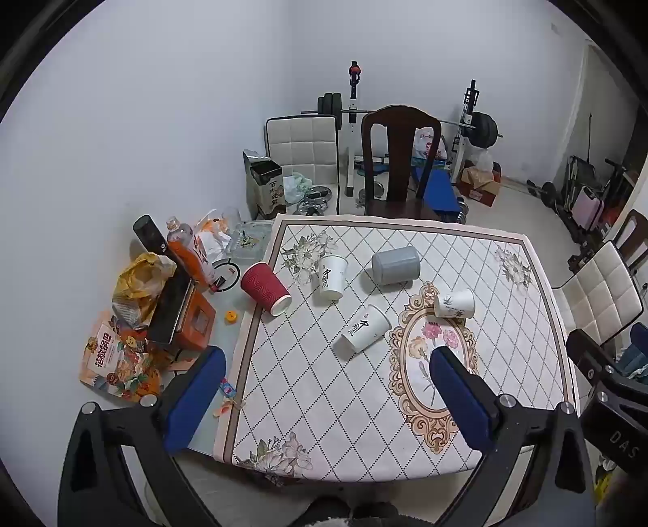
Operator: With pixel x growing to the right, is the x of the barbell near (482, 134) minus the x of the patterned white cup near (372, 324) negative or positive?
Robot: positive
Operator: To slide the patterned white cup near (372, 324) away from the barbell near (482, 134), which way should I push it, right or left, from the camera's view?
Robot: left
